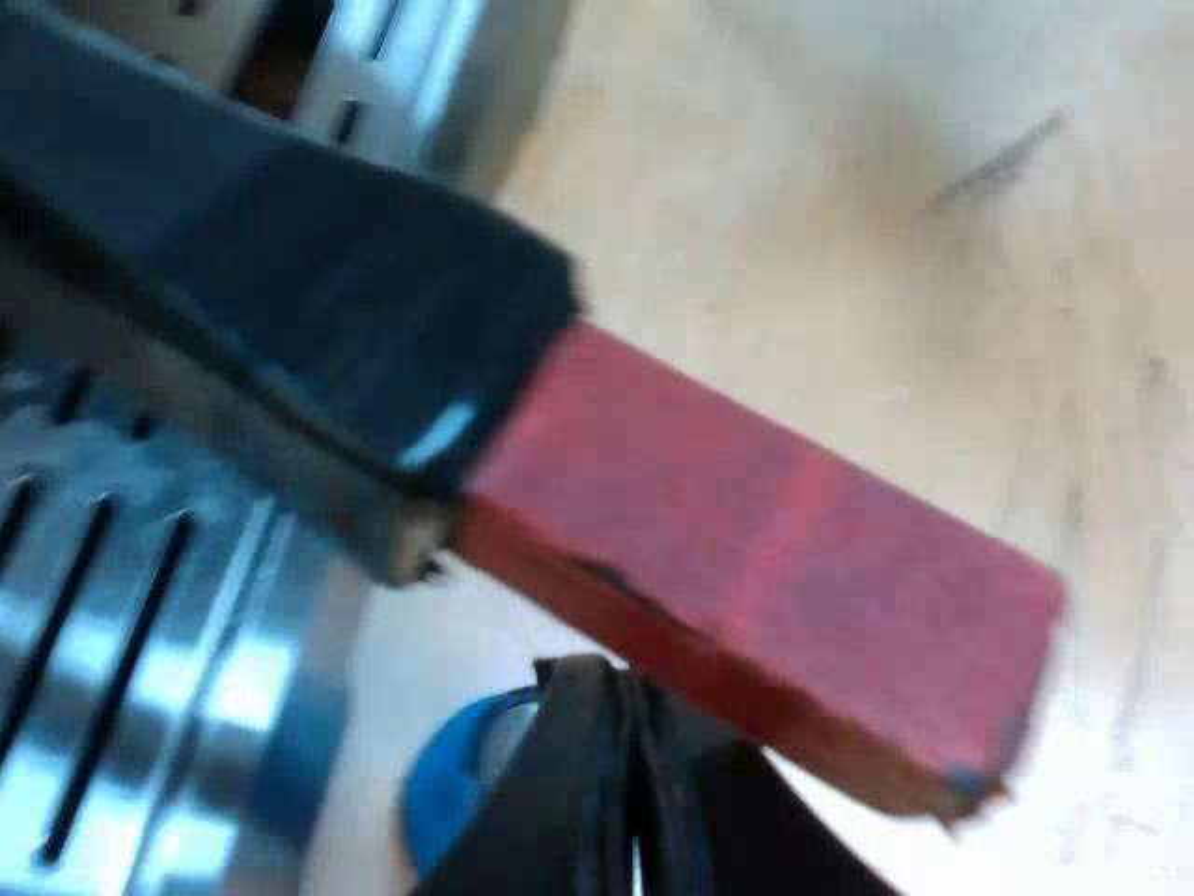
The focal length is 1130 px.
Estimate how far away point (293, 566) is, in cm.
22.8
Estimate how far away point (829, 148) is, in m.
0.365
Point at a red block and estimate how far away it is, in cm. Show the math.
Pixel: (844, 620)
Opposite edges: (496, 440), (1025, 721)
Span in pixels = sqrt((1025 - 496)^2 + (721 - 440)^2) = 599 px
Real span ≈ 4.4 cm
Distance = focal length * real span / span in pixels = 1130 * 4.4 / 599 = 8.3 cm
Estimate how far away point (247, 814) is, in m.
0.209
